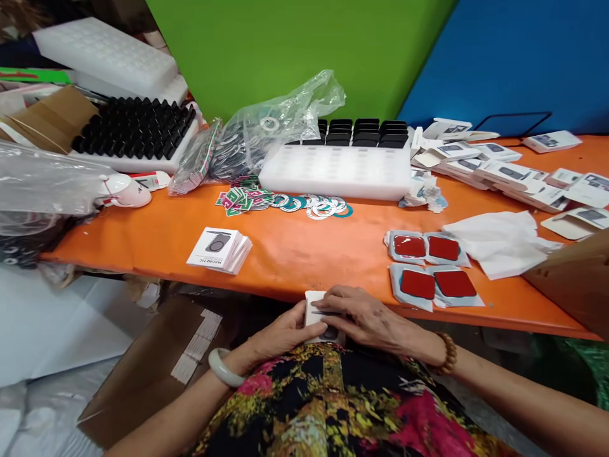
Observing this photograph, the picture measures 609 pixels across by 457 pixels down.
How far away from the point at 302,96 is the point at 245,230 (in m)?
0.39

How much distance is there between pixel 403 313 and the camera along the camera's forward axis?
1.332ft

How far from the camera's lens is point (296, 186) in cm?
50.5

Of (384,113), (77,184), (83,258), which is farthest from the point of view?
(384,113)

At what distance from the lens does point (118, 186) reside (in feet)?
1.38

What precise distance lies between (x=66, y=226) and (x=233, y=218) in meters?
0.45

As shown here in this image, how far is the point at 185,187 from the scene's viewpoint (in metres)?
0.49

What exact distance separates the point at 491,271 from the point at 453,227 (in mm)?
118

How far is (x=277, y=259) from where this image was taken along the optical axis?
420 millimetres

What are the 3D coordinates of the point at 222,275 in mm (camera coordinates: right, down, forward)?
(-170, 129, 396)

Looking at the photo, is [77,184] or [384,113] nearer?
[77,184]

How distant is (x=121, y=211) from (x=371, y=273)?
0.67m

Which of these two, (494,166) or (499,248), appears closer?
(499,248)

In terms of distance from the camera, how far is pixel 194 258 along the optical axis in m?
0.32

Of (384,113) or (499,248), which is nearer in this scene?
(499,248)

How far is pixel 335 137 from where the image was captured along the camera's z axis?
0.53 m

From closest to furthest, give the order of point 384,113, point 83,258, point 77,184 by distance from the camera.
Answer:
point 77,184 < point 83,258 < point 384,113

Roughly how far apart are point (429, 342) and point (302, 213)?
0.35m

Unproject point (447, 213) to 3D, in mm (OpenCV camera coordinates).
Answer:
(319, -45, 497)

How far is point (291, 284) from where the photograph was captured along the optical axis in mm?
389

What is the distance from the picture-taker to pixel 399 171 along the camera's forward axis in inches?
18.61

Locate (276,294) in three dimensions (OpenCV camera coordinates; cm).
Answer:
(-5.7, 17.4, 39.6)

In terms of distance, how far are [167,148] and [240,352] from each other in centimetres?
65.1
